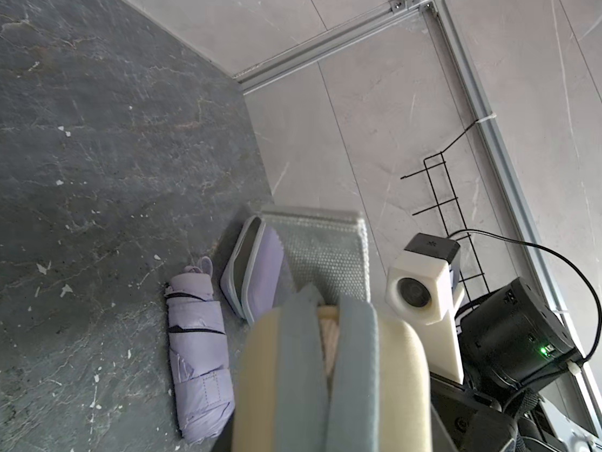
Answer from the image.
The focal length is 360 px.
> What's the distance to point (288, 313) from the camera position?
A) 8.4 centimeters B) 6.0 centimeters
A) 8.4 centimeters
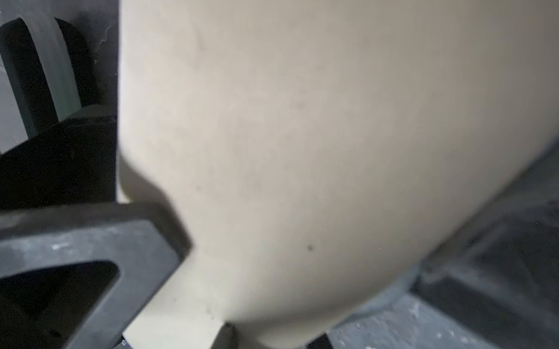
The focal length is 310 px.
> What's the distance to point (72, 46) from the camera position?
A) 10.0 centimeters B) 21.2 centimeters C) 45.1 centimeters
B) 21.2 centimeters
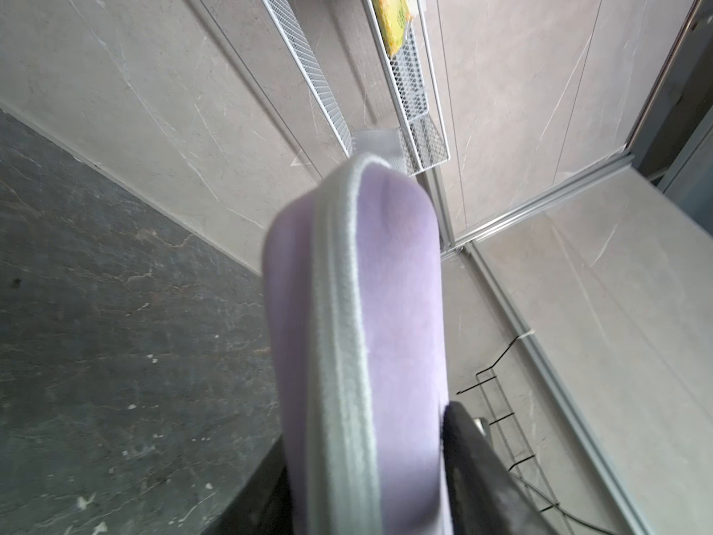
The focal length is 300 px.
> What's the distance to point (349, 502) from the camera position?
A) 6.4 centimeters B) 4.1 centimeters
A) 6.4 centimeters
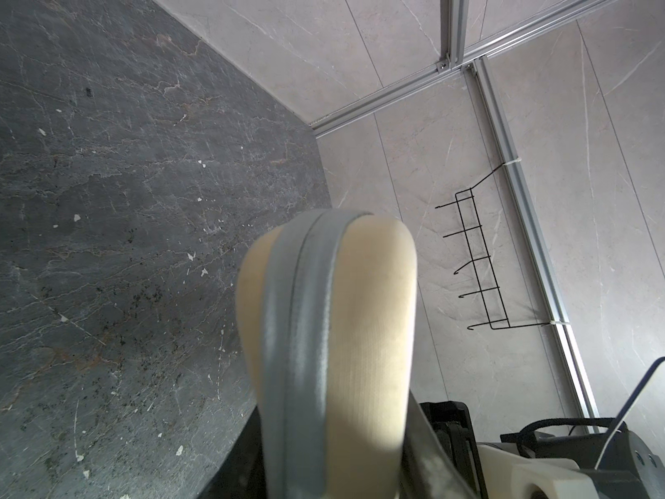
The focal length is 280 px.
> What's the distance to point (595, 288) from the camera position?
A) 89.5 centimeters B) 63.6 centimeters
B) 63.6 centimeters
